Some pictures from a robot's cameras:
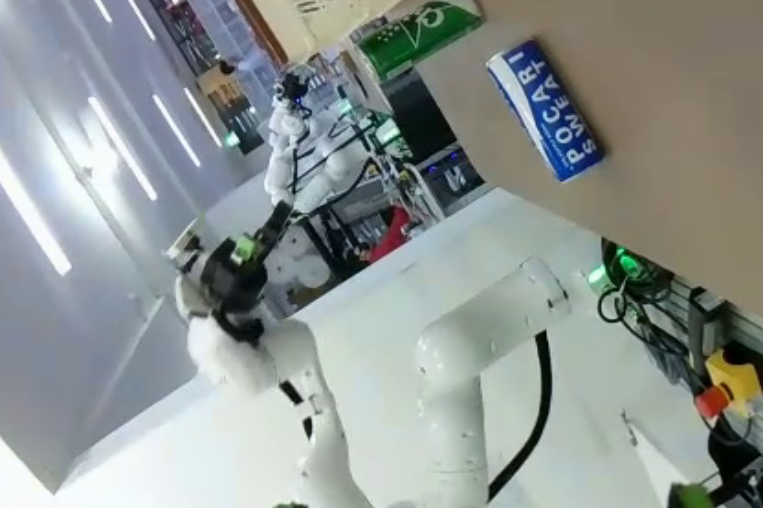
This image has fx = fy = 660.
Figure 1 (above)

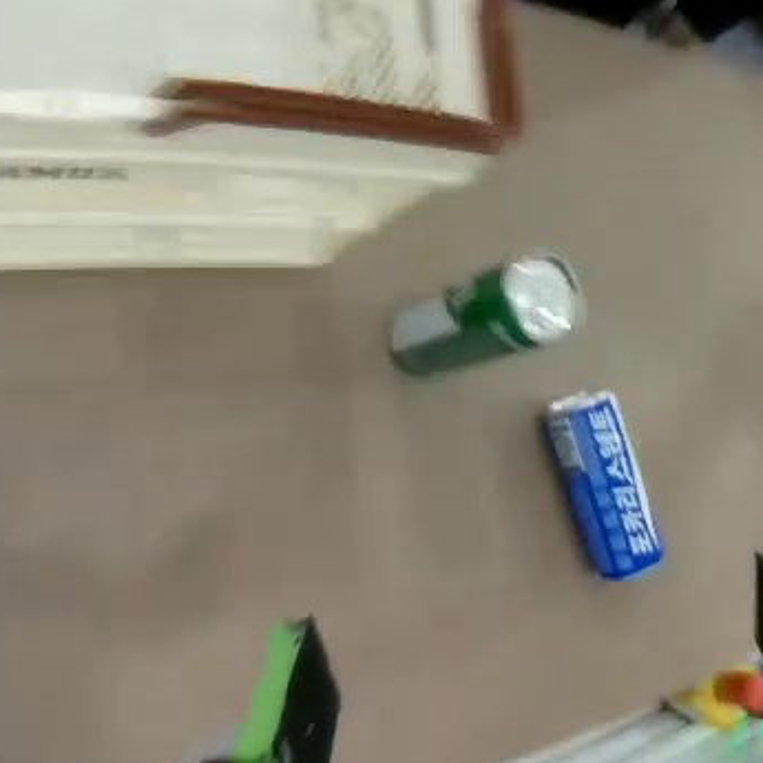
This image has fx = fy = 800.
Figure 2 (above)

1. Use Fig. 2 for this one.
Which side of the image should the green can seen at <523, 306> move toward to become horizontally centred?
left
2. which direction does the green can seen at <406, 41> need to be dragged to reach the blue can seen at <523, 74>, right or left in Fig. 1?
right
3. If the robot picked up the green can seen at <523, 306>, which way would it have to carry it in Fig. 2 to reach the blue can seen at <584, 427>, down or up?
down
